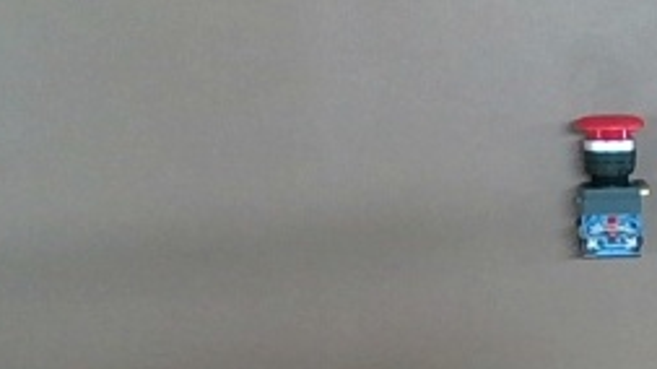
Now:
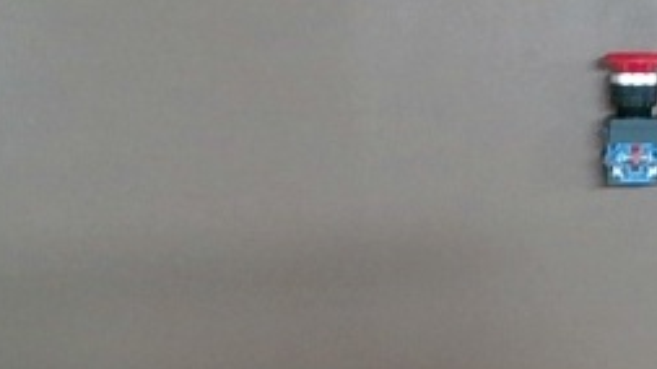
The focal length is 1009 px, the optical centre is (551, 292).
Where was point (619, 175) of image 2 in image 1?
[595, 247]
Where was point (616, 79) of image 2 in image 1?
[590, 146]
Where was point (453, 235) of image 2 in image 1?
[420, 311]
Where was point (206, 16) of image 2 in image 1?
[152, 87]
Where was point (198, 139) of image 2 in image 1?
[147, 216]
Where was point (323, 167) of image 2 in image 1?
[280, 243]
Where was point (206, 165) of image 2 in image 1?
[156, 243]
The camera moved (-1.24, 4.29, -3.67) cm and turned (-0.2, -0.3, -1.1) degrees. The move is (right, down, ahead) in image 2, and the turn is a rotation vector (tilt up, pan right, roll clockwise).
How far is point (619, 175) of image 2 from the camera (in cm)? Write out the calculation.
Match in image 1: (595, 247)
Lens distortion: small
Corrected for the turn = (595, 247) rotated by (0.2, 0.3, 1.1) degrees = (601, 244)
Shift in y = 244 - 175 = 69 px
Pixels from centre = 244 - 292 = -48 px
Depth = (focal length * move down - pixels from centre * move ahead) / shift = (1009 * 4.29 - (-48) * (-3.67)) / 69 = (4328.61 - 176.16) / 69 = 4152.45 / 69 = 60.2 cm
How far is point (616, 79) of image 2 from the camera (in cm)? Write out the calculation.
Match in image 1: (590, 146)
Lens distortion: small
Corrected for the turn = (590, 146) rotated by (0.2, 0.3, 1.1) degrees = (598, 143)
Shift in y = 143 - 79 = 64 px
Pixels from centre = 143 - 292 = -149 px
Depth = (focal length * move down - pixels from centre * move ahead) / shift = (1009 * 4.29 - (-149) * (-3.67)) / 64 = (4328.61 - 546.83) / 64 = 3781.78 / 64 = 59.1 cm
